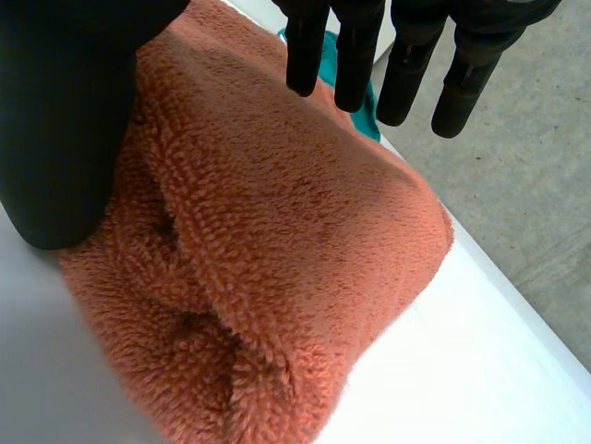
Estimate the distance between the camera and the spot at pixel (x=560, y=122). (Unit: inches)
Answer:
22.9 inches
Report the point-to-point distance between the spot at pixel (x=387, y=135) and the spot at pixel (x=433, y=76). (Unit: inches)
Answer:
5.9 inches
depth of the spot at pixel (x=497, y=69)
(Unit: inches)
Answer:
26.3 inches
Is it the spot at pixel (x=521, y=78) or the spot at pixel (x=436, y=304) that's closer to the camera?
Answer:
The spot at pixel (x=436, y=304)
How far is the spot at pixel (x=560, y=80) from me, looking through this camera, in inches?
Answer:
23.4 inches
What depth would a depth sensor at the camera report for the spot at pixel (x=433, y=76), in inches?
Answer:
30.0 inches
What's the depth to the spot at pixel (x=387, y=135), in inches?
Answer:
32.0 inches
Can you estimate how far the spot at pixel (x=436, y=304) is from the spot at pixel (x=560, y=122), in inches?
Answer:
20.2 inches
